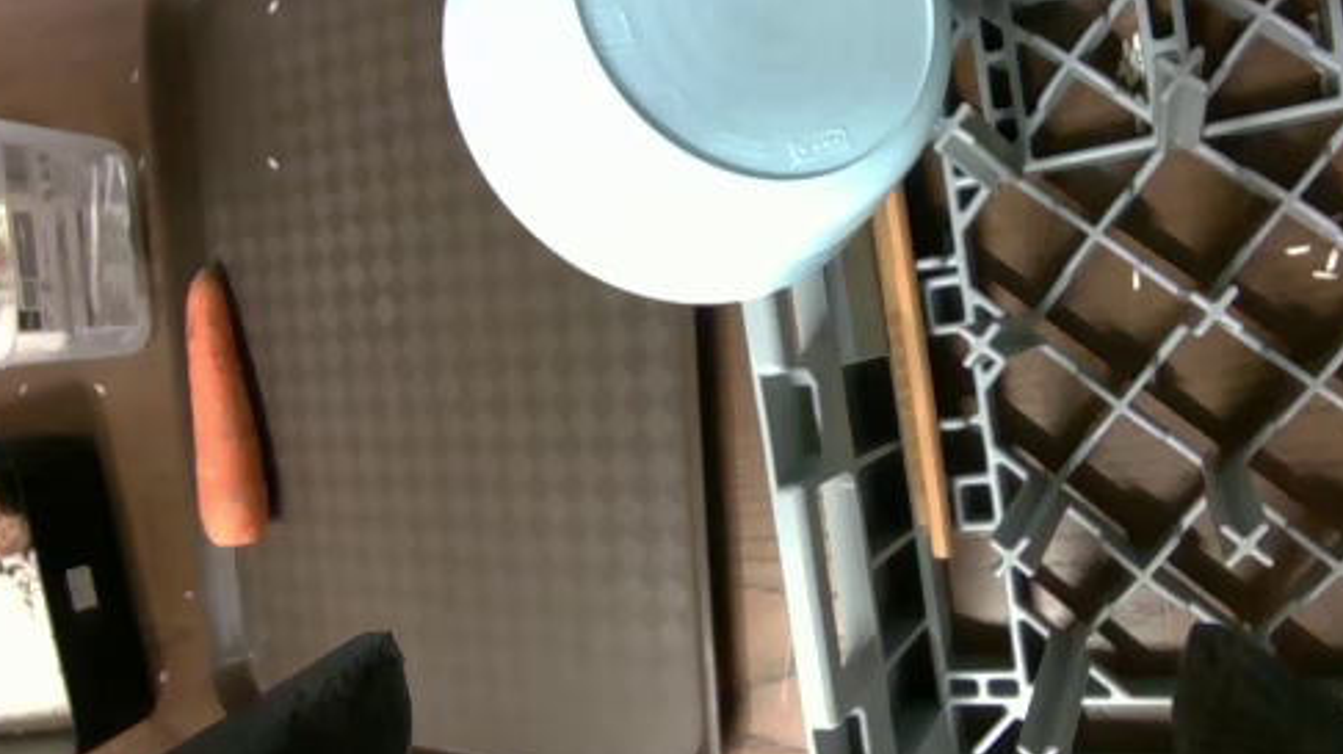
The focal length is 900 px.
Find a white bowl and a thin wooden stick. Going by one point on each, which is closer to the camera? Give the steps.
White bowl: at (700, 23), depth ≈ 17.8 cm
Thin wooden stick: at (907, 338), depth ≈ 29.3 cm
Depths: 17.8 < 29.3
Answer: white bowl
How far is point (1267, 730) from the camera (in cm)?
7.8
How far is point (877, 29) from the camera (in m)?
0.194
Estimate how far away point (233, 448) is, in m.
0.431
